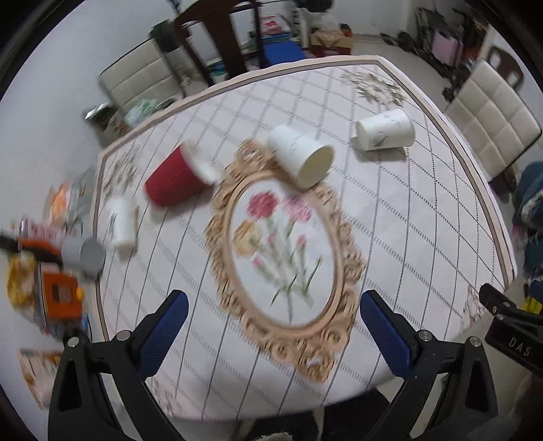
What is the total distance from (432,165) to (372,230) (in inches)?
7.98

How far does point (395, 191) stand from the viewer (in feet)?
0.99

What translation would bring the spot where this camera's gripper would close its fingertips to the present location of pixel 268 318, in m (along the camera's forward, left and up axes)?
(0.153, 0.006, -0.092)

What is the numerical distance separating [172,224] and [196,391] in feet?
1.01

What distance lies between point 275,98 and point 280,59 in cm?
122.2

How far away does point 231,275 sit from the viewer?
308 millimetres

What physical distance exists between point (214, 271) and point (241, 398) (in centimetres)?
21.9

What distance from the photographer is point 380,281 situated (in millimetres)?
272

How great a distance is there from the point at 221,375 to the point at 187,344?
0.08 metres

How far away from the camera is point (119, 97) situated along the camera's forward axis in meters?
0.79

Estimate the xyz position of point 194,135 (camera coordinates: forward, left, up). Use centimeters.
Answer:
(39.8, 17.0, 20.5)

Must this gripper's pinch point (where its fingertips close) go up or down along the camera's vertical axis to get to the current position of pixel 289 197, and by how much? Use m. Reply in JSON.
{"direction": "up", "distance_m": 0.087}

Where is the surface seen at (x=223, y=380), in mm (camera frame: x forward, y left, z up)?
(264, 79, -241)

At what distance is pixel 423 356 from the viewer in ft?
0.18

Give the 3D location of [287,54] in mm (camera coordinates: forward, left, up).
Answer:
(1160, -111, 1331)

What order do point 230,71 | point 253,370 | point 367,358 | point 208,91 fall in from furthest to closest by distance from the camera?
point 230,71 → point 208,91 → point 253,370 → point 367,358

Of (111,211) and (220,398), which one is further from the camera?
(111,211)

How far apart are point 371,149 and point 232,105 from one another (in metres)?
0.31

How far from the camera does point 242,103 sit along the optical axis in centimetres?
40.3

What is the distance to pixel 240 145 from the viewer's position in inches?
14.56

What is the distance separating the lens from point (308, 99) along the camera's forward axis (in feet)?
1.25

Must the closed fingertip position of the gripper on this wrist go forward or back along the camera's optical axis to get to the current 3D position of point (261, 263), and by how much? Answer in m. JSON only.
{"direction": "forward", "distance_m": 0.176}

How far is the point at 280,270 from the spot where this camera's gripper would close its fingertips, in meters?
0.17

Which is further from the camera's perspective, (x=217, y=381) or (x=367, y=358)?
(x=217, y=381)

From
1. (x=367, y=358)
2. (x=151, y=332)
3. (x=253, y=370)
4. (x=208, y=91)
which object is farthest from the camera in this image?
(x=208, y=91)

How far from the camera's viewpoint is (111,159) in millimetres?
442

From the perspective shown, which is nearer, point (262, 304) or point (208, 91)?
point (262, 304)
